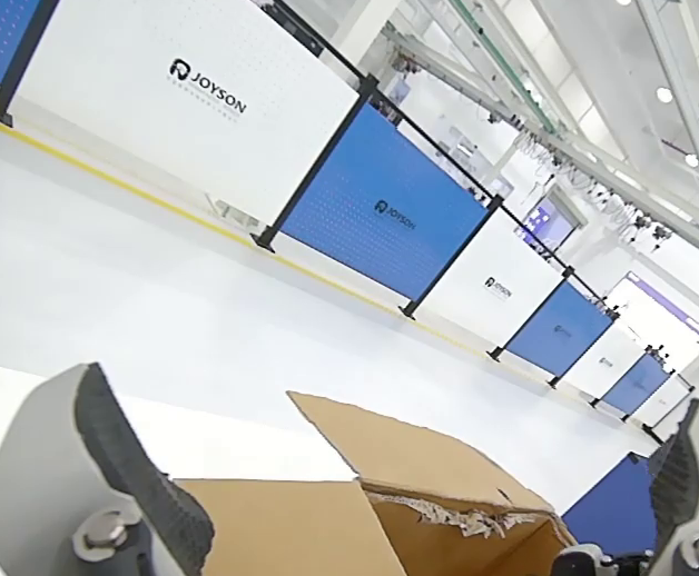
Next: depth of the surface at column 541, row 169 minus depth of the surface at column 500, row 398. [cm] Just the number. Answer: 485
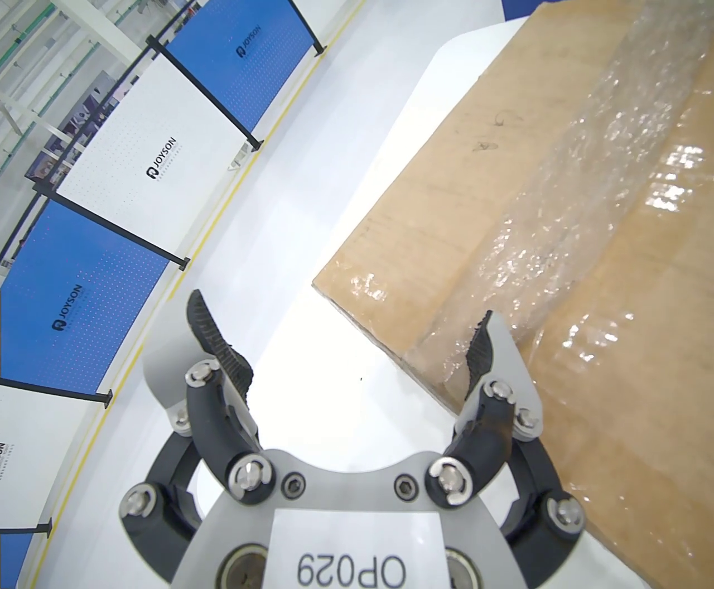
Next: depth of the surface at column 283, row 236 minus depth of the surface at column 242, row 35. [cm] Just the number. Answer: -51
